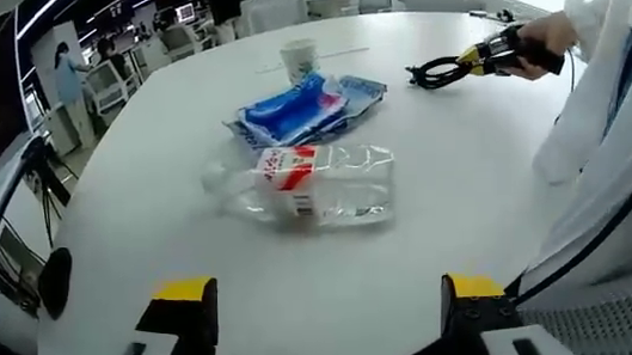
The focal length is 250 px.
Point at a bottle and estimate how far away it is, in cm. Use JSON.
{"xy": [336, 185], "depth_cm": 19.1}
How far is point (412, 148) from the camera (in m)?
0.275
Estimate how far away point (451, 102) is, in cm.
34.7
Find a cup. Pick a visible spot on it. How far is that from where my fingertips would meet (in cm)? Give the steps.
Where the fingertips would meet: pixel (324, 265), depth ≈ 12.4 cm
Cup: pixel (299, 51), depth ≈ 36.8 cm
Forward = object depth - fingertip depth = 36.8 - 12.4 = 24.4 cm
Right of the fingertips ≈ -4.5 cm
Down from the fingertips ≈ -23.5 cm
Straight-line distance = √(forward² + right² + down²) = √(24.4² + (-4.5)² + (-23.5)²) = 34.2 cm
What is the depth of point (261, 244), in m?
0.204
